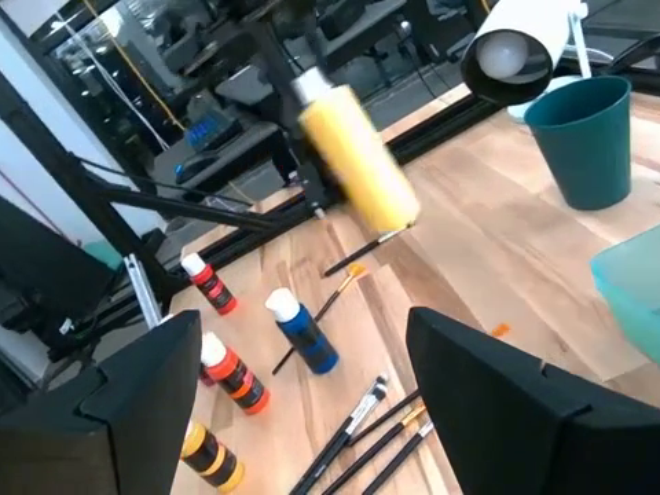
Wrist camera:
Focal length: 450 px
To help a person at the camera spot the dark green cup at (568,132), should I tell them it's left or right of the orange-red bottle at (228,371)?
Options: left | right
right
If this photo were cut into a left photo and a right photo, which one, left or right, would the orange-red bottle at (228,371) mostly fit into?
Options: left | right
left
For a narrow frame that holds only half the photo, right or left, which half should go in so the dark green cup at (568,132) is excluded?
Options: right | left
left
